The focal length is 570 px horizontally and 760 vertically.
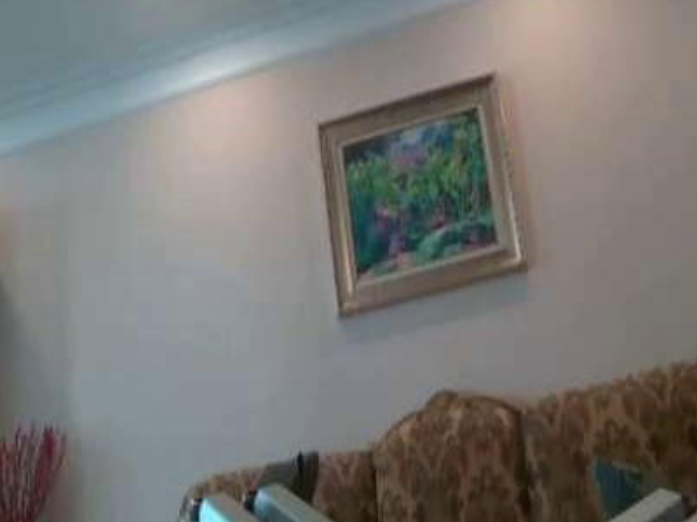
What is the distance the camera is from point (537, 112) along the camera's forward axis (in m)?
2.288

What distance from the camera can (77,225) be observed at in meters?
2.759

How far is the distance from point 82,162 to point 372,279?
1460mm

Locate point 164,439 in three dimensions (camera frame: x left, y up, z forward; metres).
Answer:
(0.755, -0.560, 2.456)

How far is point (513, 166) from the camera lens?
2274mm

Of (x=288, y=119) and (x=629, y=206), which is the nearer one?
(x=629, y=206)

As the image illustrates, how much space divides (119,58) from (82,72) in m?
0.185

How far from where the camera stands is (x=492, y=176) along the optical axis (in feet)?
7.474

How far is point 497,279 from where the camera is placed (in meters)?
2.217

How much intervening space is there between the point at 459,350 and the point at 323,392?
564mm

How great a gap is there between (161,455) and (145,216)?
31.40 inches

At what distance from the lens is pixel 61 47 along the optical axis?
2.674 meters

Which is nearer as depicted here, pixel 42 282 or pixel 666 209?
pixel 666 209

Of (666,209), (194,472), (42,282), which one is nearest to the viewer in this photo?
(666,209)

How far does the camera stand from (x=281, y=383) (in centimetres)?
236.7

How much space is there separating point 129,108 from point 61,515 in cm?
138.1

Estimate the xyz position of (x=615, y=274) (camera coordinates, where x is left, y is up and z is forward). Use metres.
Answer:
(-1.045, -0.037, 2.096)

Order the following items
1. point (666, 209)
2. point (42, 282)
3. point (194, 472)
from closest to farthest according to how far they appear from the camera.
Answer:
point (666, 209) < point (194, 472) < point (42, 282)

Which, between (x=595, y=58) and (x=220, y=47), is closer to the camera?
(x=595, y=58)

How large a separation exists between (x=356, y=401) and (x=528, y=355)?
2.287 feet

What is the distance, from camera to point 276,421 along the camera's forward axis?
2344mm

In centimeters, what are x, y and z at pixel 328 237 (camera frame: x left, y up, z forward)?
(7.5, 7.3, 241.9)

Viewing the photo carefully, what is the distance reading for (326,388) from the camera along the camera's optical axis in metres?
2.314
